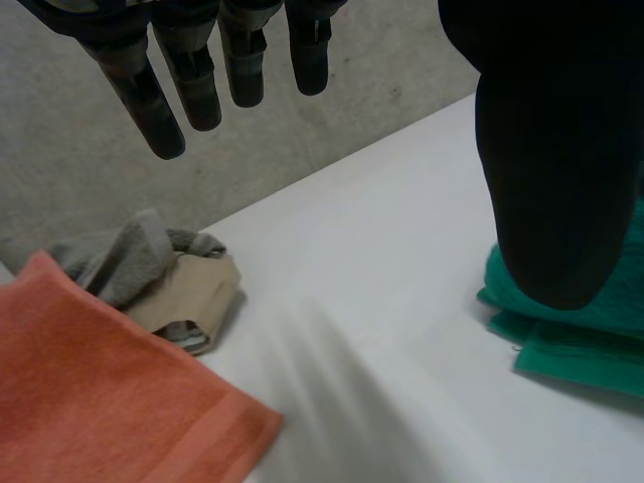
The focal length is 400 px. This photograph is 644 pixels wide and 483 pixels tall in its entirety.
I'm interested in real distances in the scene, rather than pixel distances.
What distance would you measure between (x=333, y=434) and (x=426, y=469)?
6.2 cm

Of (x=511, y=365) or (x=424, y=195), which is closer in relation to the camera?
(x=511, y=365)

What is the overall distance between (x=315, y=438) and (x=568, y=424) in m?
0.14

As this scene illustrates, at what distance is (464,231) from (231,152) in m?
0.49

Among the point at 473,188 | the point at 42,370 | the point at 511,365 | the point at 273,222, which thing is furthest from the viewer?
the point at 273,222

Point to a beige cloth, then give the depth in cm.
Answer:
(191,298), 37.3 cm

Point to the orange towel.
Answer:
(91, 391)

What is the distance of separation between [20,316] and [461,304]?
399 millimetres

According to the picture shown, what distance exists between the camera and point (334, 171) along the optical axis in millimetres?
751

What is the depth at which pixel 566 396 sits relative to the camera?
20.9 cm

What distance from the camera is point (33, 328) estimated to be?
0.37 m

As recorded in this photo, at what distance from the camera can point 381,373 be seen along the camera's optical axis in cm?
27.1

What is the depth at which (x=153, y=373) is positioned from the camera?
0.36 meters

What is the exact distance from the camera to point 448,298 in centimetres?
31.0

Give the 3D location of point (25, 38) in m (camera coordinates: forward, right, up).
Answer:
(0.584, -0.443, 0.307)

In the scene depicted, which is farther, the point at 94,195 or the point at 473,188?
the point at 94,195

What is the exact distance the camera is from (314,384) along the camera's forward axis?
288mm

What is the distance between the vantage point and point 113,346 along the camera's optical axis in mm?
370

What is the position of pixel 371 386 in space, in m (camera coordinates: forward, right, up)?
(0.265, 0.033, -0.095)
